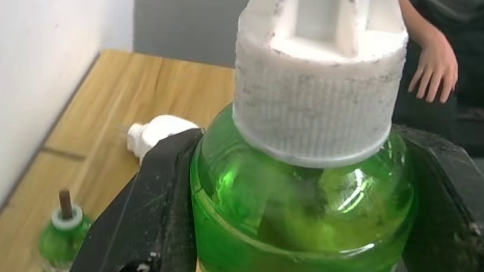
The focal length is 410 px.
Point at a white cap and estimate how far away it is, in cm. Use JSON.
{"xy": [322, 42], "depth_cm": 5.9}
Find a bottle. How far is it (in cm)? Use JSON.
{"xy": [303, 189], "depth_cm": 6.5}
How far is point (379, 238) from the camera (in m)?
0.068
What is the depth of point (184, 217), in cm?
7.1
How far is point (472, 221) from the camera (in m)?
0.060
